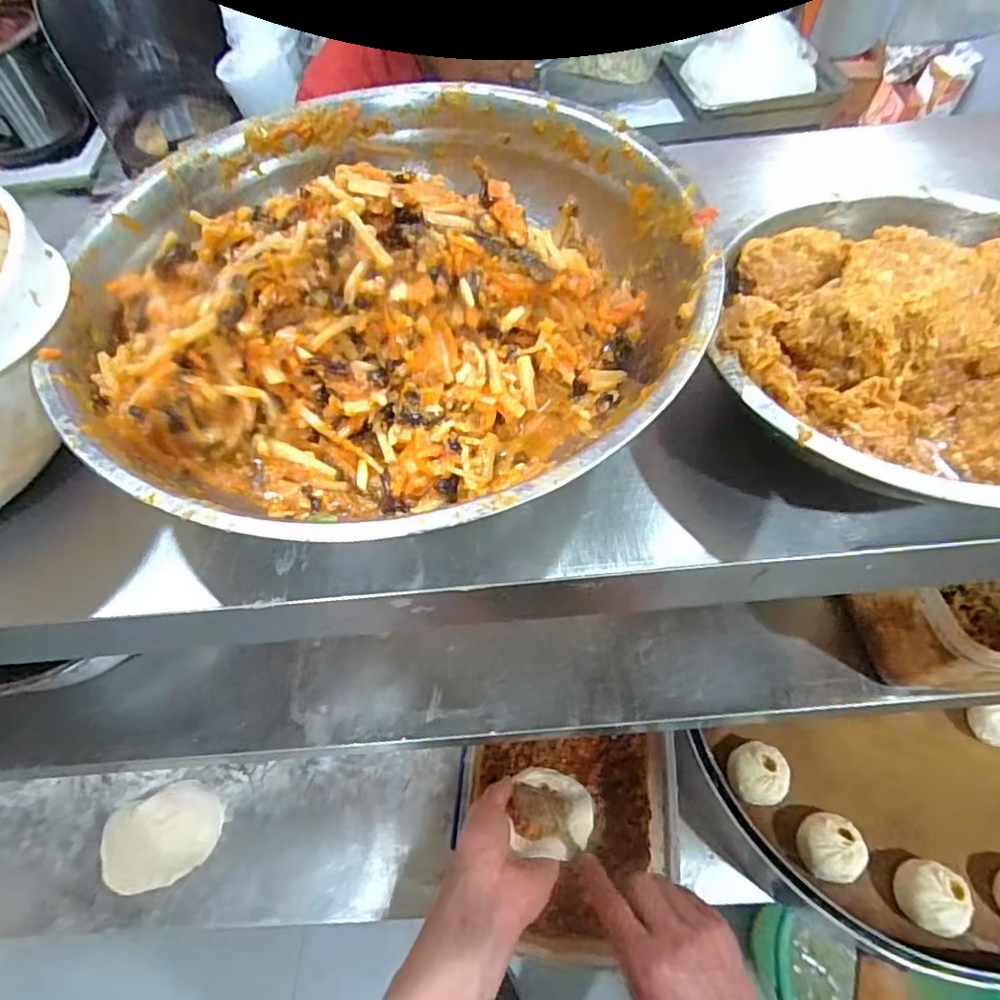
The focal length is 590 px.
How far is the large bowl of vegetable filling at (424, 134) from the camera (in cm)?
24.6
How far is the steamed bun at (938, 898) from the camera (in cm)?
54.6
